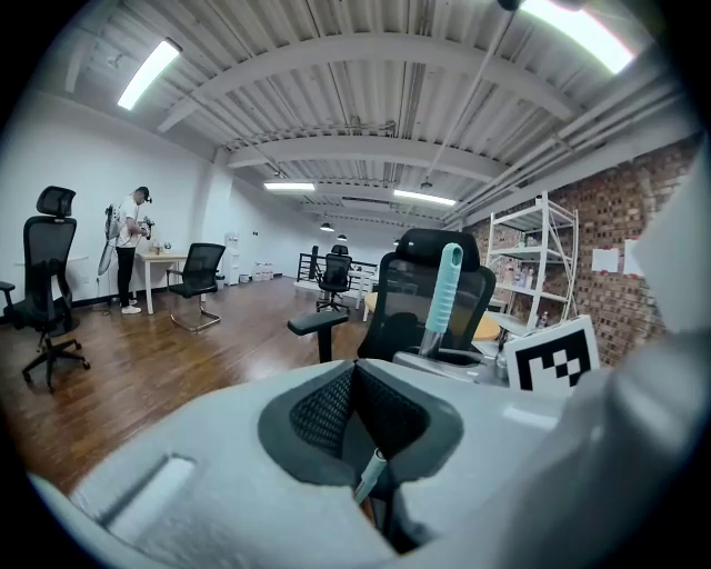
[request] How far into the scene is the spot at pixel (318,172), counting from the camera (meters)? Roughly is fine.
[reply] Approximately 3.6 m.
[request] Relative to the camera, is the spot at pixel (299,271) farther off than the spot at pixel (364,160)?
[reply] Yes.
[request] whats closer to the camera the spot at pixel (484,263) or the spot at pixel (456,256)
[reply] The spot at pixel (456,256) is nearer.
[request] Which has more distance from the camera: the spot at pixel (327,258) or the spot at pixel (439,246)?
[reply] Farther: the spot at pixel (327,258)
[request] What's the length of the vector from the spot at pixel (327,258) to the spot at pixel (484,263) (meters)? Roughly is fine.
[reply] Somewhere around 3.1 m.
